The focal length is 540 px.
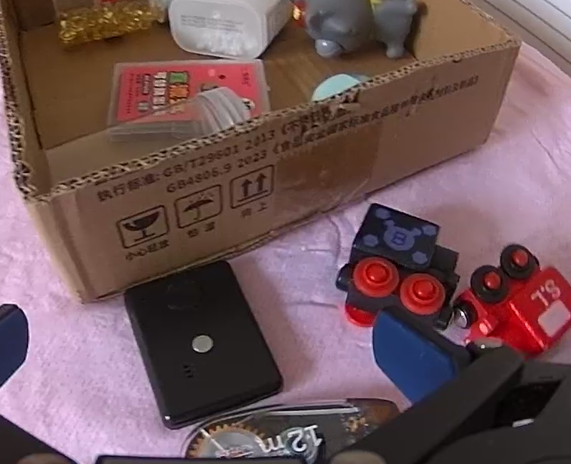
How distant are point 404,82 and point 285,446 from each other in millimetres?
157

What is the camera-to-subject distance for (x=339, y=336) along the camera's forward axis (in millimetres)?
236

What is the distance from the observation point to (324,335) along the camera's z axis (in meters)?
0.23

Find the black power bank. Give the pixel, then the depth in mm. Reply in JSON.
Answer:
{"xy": [204, 347], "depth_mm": 216}

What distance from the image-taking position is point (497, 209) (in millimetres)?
288

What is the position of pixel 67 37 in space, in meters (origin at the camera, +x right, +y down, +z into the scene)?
(-0.140, -0.126, 0.310)

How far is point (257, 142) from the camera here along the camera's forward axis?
0.669ft

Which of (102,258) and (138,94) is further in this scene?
(138,94)

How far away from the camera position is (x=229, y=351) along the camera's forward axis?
21.8 cm

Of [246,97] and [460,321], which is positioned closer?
[460,321]

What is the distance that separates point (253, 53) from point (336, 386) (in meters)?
0.20

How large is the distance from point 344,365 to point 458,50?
0.642ft

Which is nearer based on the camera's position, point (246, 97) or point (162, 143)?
point (162, 143)

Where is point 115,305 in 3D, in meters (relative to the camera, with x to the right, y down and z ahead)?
(-0.077, 0.035, 0.234)

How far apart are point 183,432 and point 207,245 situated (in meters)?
0.08

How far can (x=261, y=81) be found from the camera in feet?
0.97

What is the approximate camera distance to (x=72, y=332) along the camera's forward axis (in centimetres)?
22.3

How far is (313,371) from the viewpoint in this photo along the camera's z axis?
224mm
